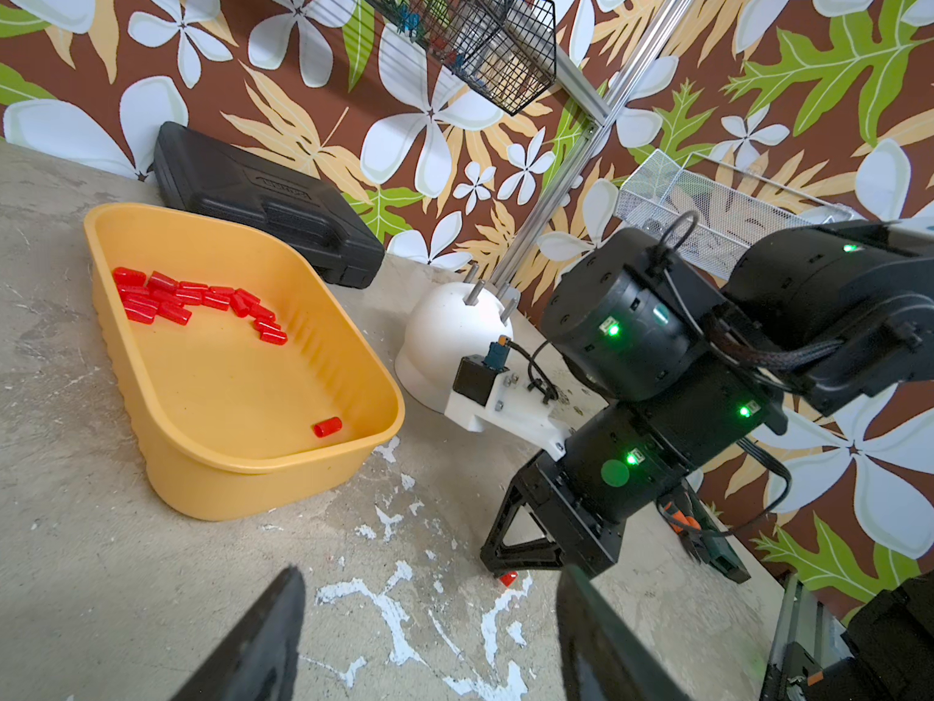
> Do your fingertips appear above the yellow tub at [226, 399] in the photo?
No.
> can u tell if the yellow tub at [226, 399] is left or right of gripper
The yellow tub? left.
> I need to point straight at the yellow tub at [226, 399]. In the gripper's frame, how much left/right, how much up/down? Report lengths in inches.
Move 6.0 inches left and 2.9 inches down.
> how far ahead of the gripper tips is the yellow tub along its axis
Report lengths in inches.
7.6 inches or so.
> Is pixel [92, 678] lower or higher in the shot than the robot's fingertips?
In the shot, pixel [92, 678] appears lower than the robot's fingertips.
